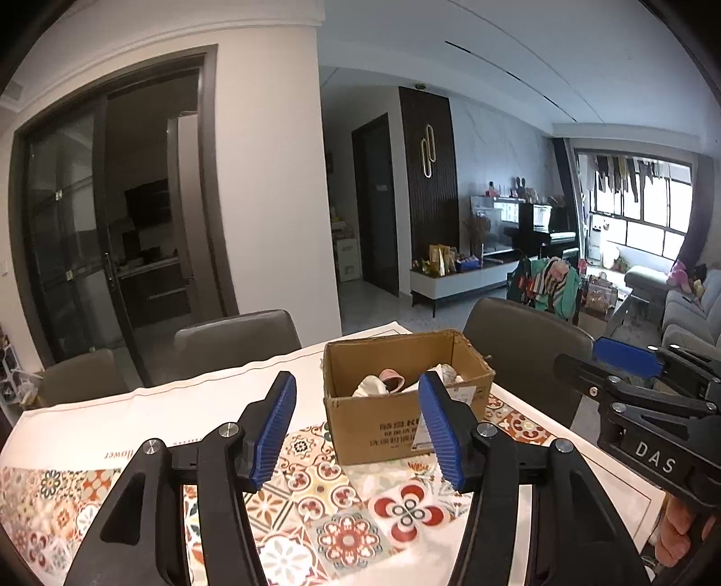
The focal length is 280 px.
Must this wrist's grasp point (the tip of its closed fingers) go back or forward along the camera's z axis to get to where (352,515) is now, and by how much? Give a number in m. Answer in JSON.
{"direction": "forward", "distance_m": 0.168}

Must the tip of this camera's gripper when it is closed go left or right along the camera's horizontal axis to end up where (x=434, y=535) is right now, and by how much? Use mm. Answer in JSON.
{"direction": "right", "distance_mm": 98}

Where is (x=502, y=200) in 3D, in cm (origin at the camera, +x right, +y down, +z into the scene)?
(177.7, -130.2, 288.5)

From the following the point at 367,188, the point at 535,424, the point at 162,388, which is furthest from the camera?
the point at 367,188

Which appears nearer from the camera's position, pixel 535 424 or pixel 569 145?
pixel 535 424

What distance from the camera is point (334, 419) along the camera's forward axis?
33.6cm

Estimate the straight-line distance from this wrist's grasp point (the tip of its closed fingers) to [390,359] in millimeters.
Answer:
351

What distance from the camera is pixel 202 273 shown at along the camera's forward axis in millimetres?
1400

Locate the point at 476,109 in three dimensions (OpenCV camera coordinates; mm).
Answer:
(1442, -2383, 2490)

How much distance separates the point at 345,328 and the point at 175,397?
199.9cm

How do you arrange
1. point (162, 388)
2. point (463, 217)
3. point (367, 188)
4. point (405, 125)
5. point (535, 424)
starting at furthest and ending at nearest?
1. point (367, 188)
2. point (463, 217)
3. point (405, 125)
4. point (162, 388)
5. point (535, 424)

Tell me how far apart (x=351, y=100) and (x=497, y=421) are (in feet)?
10.681

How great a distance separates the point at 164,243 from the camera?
2821 mm

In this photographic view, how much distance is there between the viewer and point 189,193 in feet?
4.073

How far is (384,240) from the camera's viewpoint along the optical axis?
3.190m

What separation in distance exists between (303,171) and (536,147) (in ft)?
12.789

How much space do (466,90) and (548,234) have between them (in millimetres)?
2072

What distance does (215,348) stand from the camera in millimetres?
681

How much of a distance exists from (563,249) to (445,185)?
214.1 cm

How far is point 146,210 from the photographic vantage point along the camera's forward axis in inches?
101.57

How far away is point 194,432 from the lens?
44.3 cm

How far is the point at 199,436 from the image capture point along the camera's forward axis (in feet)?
1.430

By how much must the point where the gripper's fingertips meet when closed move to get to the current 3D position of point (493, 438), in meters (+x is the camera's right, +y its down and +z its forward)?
(0.043, 0.006, -0.059)

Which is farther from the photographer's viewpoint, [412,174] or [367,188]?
[367,188]

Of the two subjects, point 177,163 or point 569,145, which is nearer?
point 177,163

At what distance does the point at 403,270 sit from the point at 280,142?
6.488 ft

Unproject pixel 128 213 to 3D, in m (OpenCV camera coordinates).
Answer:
(-2.876, -1.172, 2.447)
